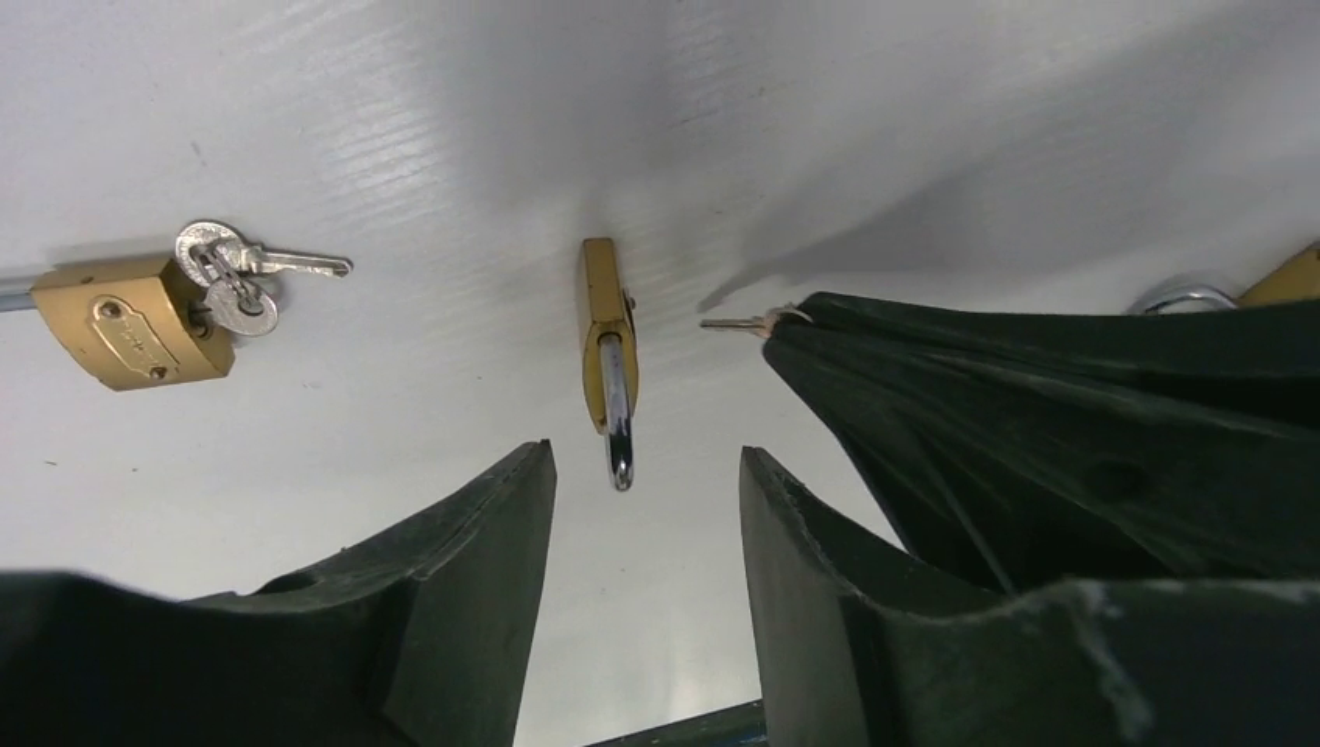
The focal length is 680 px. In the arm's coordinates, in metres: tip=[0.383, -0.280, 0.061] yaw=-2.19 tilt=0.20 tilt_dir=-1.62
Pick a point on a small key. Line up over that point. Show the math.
Small key: pixel (254, 260)
Going straight down, the gripper lands at: (625, 327)
Gap right in the image ≈ -0.081 m
Gap up in the image ≈ 0.033 m
Image right, in the arm's axes = (cos(yaw), sin(yaw)) = (cos(-2.19), sin(-2.19)) = (-0.580, -0.814)
Image up, in the arm's axes = (-sin(yaw), cos(yaw)) = (0.814, -0.580)
Move = gap right × image right + gap up × image up = -0.081 × (-0.580, -0.814) + 0.033 × (0.814, -0.580) = (0.074, 0.047) m
Target = tip + move = (0.383, -0.280) + (0.074, 0.047) = (0.457, -0.233) m
Length of the move = √(0.074² + 0.047²) = 0.088 m
Already lined up (within 0.02 m)? 0.088 ≥ 0.02, so no
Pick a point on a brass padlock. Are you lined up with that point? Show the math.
Brass padlock: pixel (117, 307)
Going straight down, the gripper lands at: (625, 327)
Gap right in the image ≈ -0.107 m
Gap up in the image ≈ 0.030 m
Image right, in the arm's axes = (cos(yaw), sin(yaw)) = (cos(-2.19), sin(-2.19)) = (-0.580, -0.814)
Image up, in the arm's axes = (-sin(yaw), cos(yaw)) = (0.814, -0.580)
Move = gap right × image right + gap up × image up = -0.107 × (-0.580, -0.814) + 0.030 × (0.814, -0.580) = (0.086, 0.070) m
Target = tip + move = (0.383, -0.280) + (0.086, 0.070) = (0.469, -0.210) m
Length of the move = √(0.086² + 0.070²) = 0.111 m
Lined up (within 0.02 m)? 0.111 ≥ 0.02, so no
